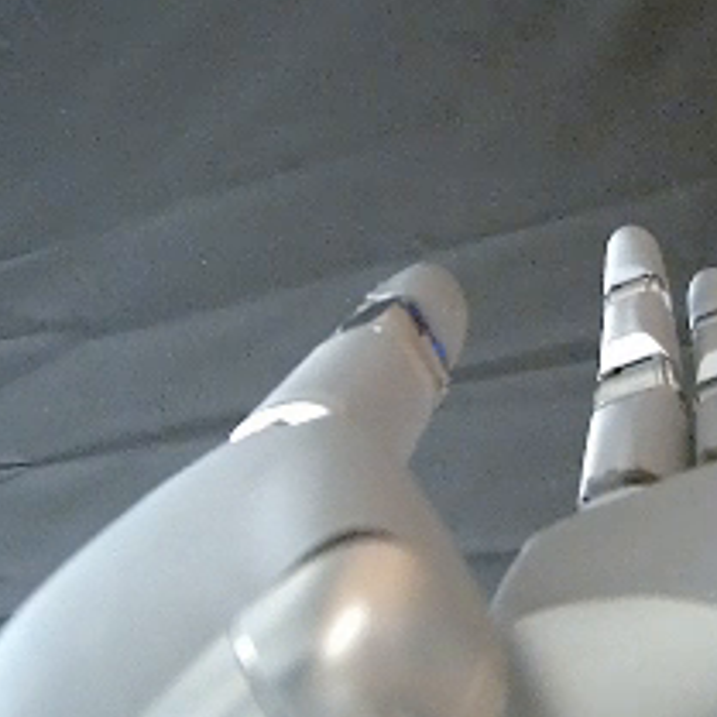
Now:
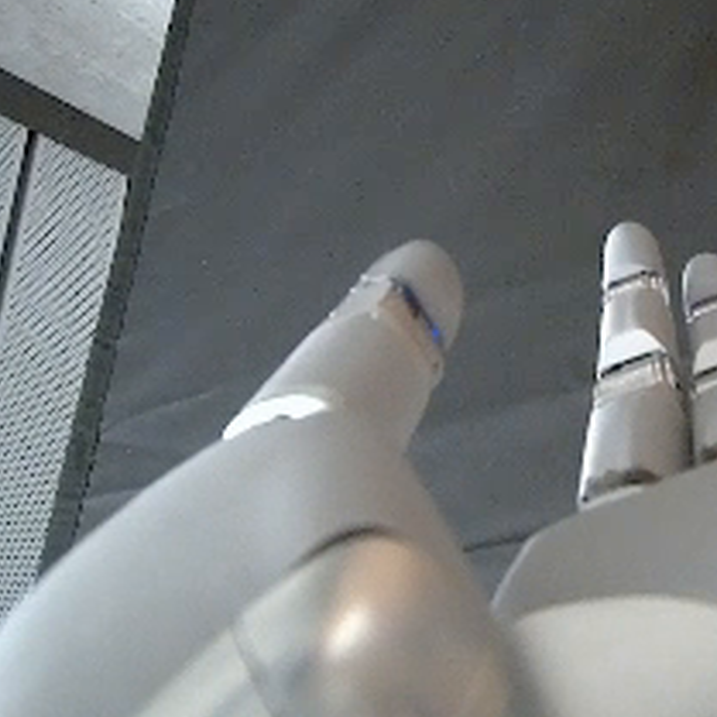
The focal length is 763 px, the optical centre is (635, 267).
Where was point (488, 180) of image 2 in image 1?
[341, 39]
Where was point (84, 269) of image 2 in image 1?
out of view
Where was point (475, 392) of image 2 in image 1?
[324, 254]
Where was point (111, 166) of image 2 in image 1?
out of view
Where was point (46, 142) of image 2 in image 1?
out of view
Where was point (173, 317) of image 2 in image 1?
out of view
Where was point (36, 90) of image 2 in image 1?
out of view
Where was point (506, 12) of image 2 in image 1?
out of view
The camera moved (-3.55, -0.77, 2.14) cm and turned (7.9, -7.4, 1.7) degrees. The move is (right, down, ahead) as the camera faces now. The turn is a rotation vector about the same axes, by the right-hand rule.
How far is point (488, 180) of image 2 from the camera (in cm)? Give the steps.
Match in image 1: (341, 39)
Lens distortion: small, but non-square pixels can throw off triangulation
Depth ~ 62.8 cm
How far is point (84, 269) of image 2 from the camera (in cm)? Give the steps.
Match in image 1: out of view, so can't triangulate
Depth ~ 130.0 cm
